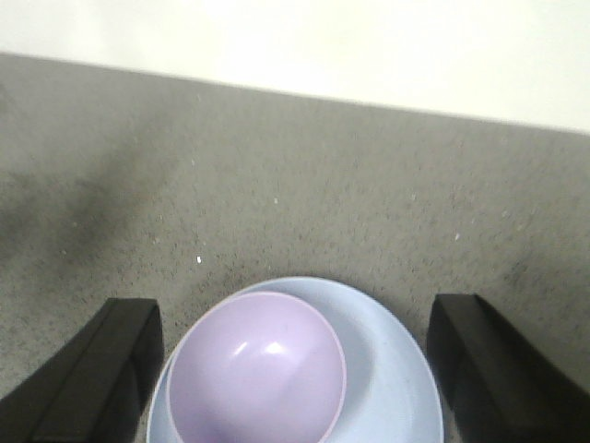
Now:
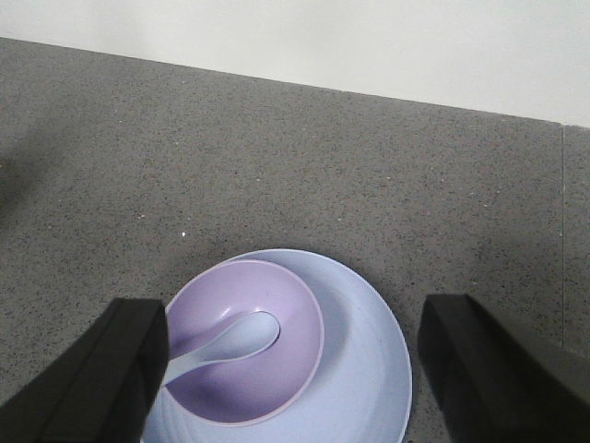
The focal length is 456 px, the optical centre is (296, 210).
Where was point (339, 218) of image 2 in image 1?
[361, 242]
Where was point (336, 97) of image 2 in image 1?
[357, 110]
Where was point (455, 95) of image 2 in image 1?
[484, 107]
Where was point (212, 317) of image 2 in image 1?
[227, 353]
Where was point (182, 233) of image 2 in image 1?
[198, 259]
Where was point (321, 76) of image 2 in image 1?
[340, 88]
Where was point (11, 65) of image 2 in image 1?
[28, 83]
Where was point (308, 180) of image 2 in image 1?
[328, 200]
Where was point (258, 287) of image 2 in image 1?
[276, 321]
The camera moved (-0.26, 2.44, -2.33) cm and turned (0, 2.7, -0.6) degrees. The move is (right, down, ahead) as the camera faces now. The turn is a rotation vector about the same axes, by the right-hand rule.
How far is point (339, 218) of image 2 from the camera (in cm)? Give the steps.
In image 1: (361, 242)
Lens distortion: small
Without the rotation = (361, 242) rotated by (0, -2.7, 0.6) degrees = (339, 242)
Parallax in y = 242 - 218 = 24 px
Pixels from centre = 242 - 210 = 32 px
Depth = (focal length * move down - pixels from centre * move ahead) / parallax = (456 * 2.44 - 32 * (-2.33)) / 24 = (1112.64 - (-74.56)) / 24 = 1187.2 / 24 = 49.5 cm
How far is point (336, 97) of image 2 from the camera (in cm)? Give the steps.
In image 1: (357, 110)
Lens distortion: small
Without the rotation = (357, 110) rotated by (0, -2.7, 0.6) degrees = (336, 111)
Parallax in y = 111 - 97 = 14 px
Pixels from centre = 111 - 210 = -99 px
Depth = (focal length * move down - pixels from centre * move ahead) / parallax = (456 * 2.44 - (-99) * (-2.33)) / 14 = (1112.64 - 230.67) / 14 = 881.97 / 14 = 63.0 cm
